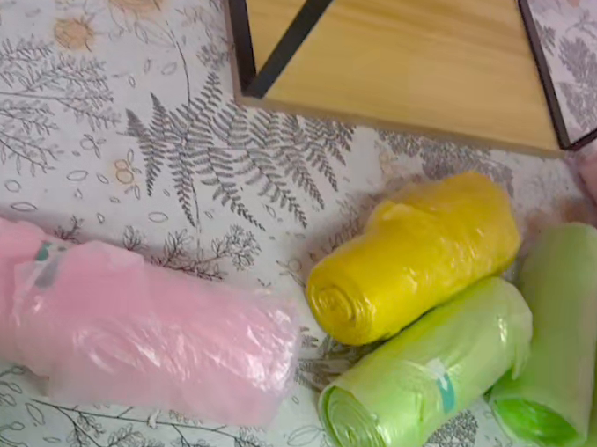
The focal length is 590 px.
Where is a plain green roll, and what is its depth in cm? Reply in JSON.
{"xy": [433, 369], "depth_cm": 30.4}
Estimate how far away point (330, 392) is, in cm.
30.8
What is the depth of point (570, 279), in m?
0.384
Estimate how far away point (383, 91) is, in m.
0.405
